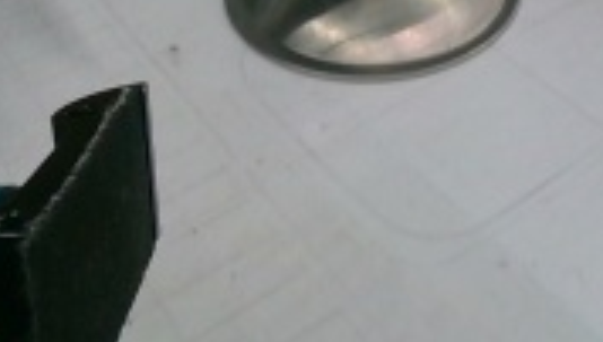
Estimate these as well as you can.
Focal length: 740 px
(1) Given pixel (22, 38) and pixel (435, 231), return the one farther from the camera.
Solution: Looking at pixel (22, 38) and pixel (435, 231), the one further back is pixel (22, 38).
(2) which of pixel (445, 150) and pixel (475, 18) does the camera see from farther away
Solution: Comparing how far pixel (445, 150) and pixel (475, 18) are from the camera, the farther is pixel (475, 18).
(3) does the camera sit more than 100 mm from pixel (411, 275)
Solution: yes
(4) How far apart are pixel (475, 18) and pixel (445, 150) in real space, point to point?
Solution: The Euclidean distance from pixel (475, 18) to pixel (445, 150) measures 81 mm.
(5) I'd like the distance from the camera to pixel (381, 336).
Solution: Pixel (381, 336) has a depth from the camera of 244 mm.
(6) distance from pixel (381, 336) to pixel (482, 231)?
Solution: distance from pixel (381, 336) to pixel (482, 231) is roughly 55 mm
